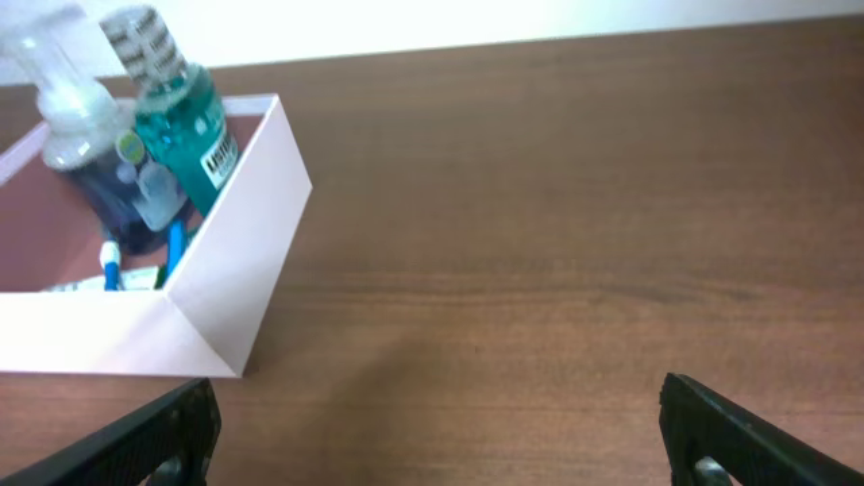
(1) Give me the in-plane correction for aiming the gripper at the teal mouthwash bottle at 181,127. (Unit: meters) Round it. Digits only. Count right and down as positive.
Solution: (-0.15, -0.02)
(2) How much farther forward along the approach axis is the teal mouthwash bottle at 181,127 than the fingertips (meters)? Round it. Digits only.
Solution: 0.20
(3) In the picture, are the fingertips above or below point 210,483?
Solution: above
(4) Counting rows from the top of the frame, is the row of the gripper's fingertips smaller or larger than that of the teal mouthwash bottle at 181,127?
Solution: larger
